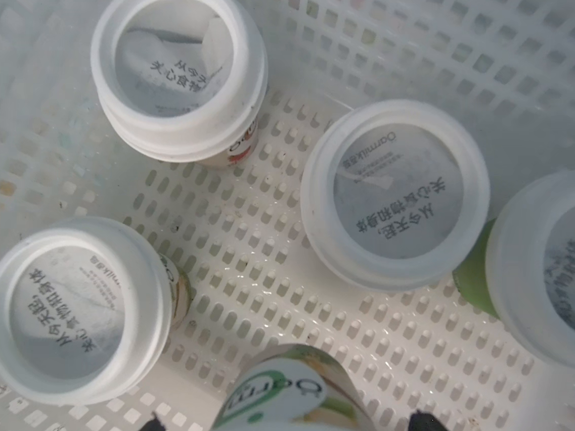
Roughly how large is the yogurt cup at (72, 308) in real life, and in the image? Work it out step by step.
Real span ≈ 7.2 cm
Edges: (6, 254), (148, 370)
Span in pixels = sqrt((148 - 6)^2 + (370 - 254)^2) = 183 px
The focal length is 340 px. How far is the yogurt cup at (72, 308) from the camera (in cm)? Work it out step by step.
Depth = focal length * real span / span in pixels = 340 * 7.2 / 183 = 13.4 cm
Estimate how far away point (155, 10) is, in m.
0.148
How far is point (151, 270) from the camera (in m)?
0.145
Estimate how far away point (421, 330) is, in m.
0.204
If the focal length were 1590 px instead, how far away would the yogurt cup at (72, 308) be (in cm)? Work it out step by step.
Depth = focal length * real span / span in pixels = 1590 * 7.2 / 183 = 62.6 cm
